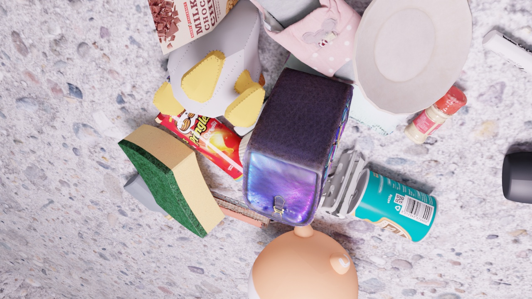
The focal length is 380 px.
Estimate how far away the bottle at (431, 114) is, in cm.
62.3
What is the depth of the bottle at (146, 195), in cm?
107.2
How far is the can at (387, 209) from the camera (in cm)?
75.4
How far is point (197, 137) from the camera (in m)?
0.750
